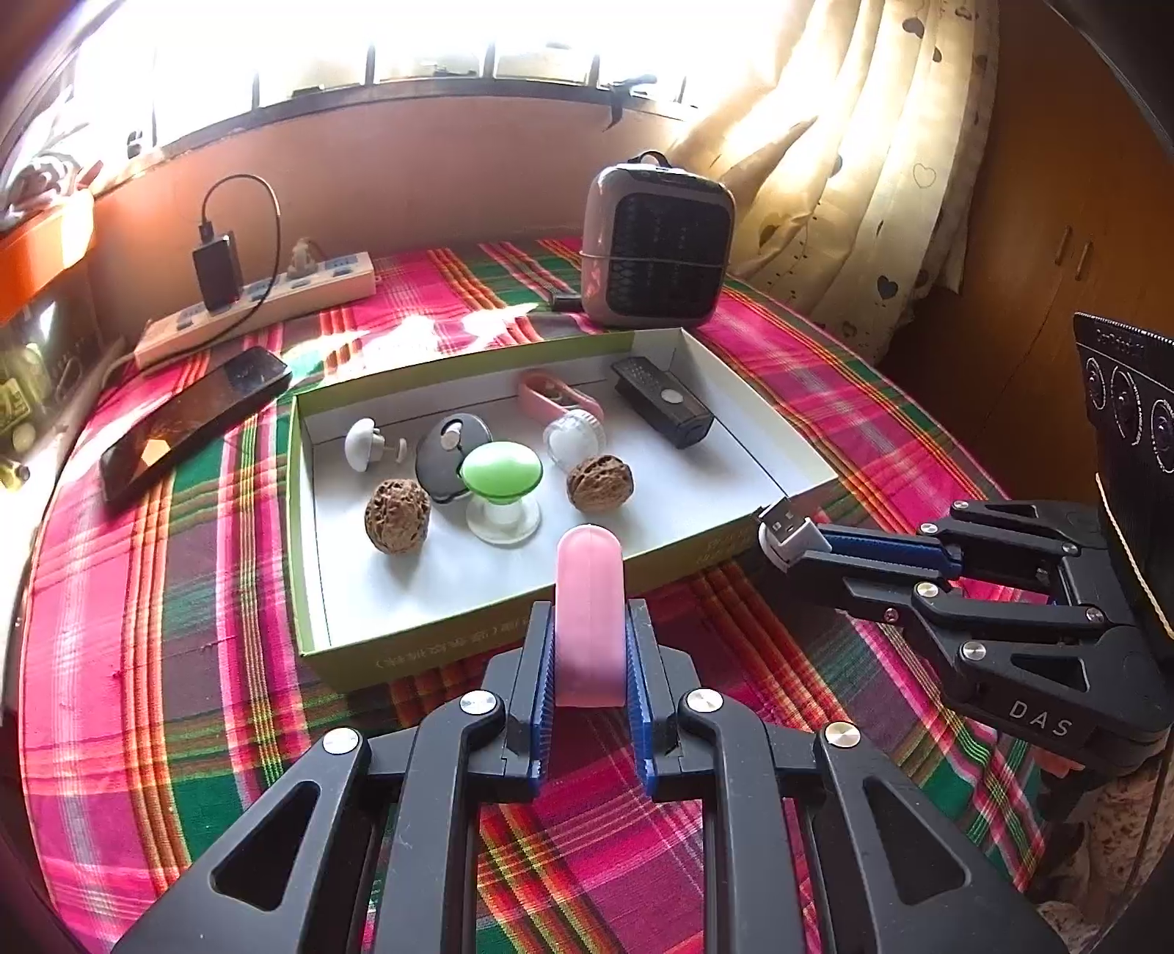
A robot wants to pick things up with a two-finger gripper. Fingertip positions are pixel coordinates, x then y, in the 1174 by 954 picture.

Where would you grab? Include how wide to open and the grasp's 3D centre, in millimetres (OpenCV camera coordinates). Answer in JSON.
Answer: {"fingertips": [[331, 476], [407, 451]], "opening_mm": 42, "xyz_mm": [-109, -18, 208]}

